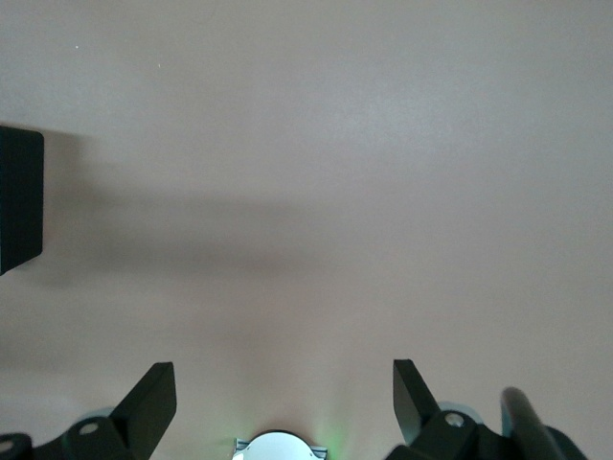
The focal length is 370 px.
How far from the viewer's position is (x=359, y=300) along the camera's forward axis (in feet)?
2.191

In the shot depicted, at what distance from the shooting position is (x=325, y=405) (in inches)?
28.29

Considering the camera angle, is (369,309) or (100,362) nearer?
(369,309)

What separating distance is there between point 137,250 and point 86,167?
16.8cm

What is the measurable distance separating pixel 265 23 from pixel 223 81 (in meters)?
0.112

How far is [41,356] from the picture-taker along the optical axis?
72.8cm

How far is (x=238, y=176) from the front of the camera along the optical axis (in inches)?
24.84

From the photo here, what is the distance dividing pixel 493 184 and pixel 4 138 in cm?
75.8

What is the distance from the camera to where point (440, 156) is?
60.7cm

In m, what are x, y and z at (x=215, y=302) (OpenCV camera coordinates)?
(-0.173, 0.131, 0.683)

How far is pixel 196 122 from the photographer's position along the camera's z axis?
0.615m

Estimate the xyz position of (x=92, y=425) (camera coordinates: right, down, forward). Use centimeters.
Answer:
(-6.1, 5.5, 10.4)

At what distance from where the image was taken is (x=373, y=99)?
1.946 feet

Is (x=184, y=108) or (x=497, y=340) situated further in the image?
(x=497, y=340)

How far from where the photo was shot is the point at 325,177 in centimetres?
62.4

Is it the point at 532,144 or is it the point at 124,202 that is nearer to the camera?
the point at 532,144

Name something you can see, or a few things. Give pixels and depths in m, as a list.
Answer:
- box (20, 195): 0.591 m

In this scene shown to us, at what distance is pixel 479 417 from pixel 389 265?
35.4 centimetres
